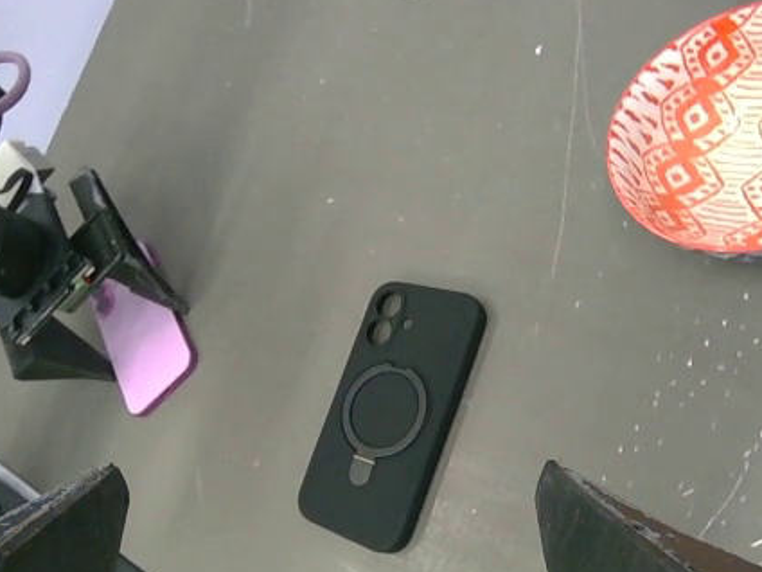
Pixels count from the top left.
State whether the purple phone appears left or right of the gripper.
left
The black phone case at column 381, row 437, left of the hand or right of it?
right
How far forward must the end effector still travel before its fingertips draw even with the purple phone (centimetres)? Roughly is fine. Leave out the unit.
30
